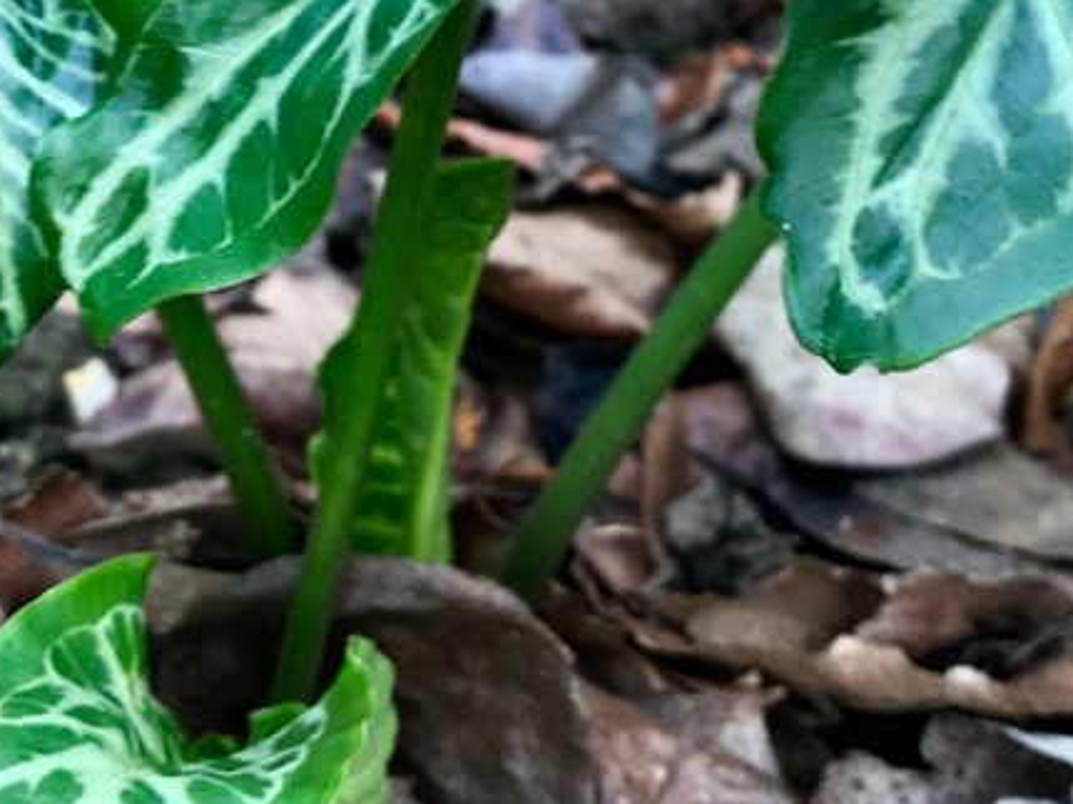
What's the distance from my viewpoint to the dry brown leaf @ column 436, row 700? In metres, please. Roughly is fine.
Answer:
0.41 metres
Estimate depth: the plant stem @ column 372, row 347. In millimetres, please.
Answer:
368 millimetres
